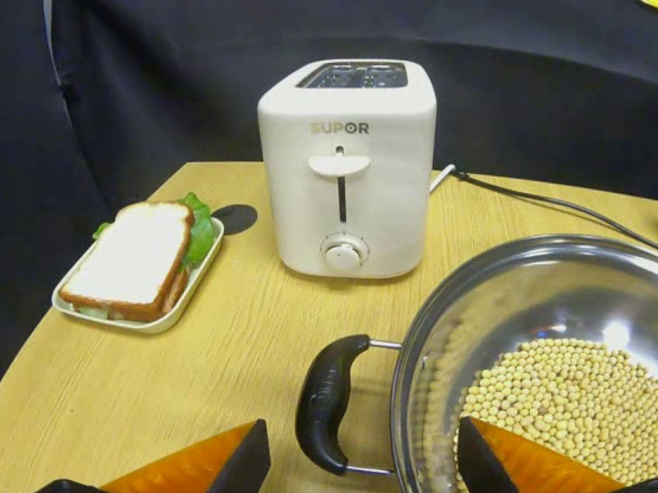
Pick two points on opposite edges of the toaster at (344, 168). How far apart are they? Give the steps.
True size ≈ 10.9 cm
Edges: (266, 168), (430, 168)
Size in pixels = 430 − 266 = 164 px
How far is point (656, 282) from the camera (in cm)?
22.6
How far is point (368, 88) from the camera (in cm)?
24.6
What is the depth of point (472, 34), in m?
0.431
